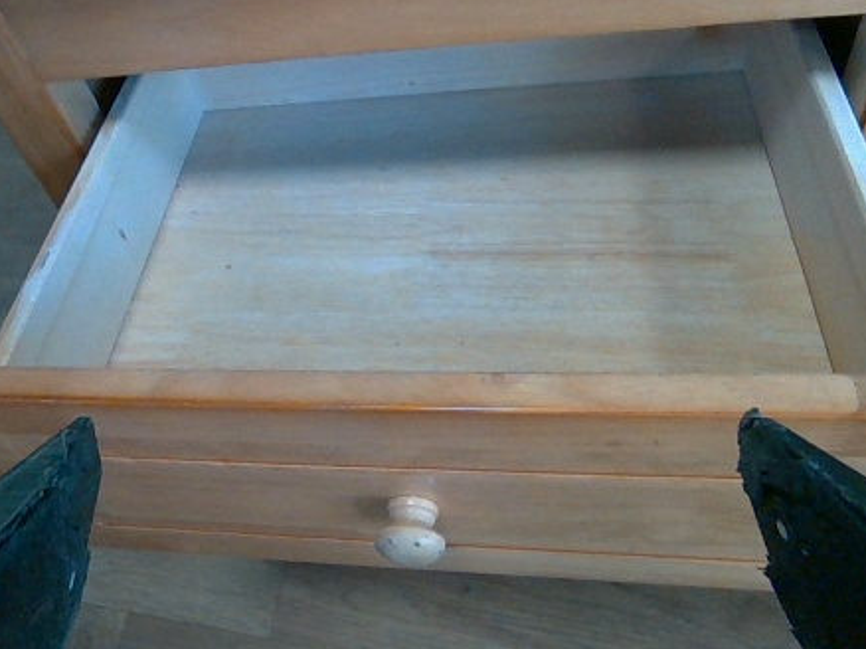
Input: Along the approach direction, how far is the knob near (412, 531) past the fingertips (metres)? Reply in plain English.
Output: About 0.110 m along the axis.
Input: Gripper-frame vertical error to the knob near (412, 531) (metres)? Reply in plain English.
Output: Moving 0.143 m down aligns it.
Input: Left of the end effector or right of it, where's the knob near (412, 531)? Reply in plain English.
Output: I'd say right.
